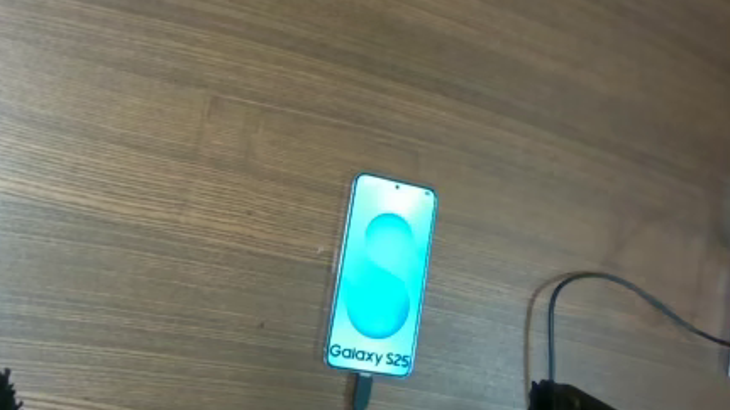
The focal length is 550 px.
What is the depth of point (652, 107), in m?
0.513
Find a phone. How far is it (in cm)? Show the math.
Location: (381, 261)
Endpoints: (367, 371), (394, 180)
Size in the image = √((394 - 367)² + (371 - 180)²) = 193 px
Real size ≈ 14.5 cm
Depth = focal length · real size / size in the image = 550 · 14.5 / 193 = 41.3 cm
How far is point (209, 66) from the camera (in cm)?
39.8
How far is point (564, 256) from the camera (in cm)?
47.2
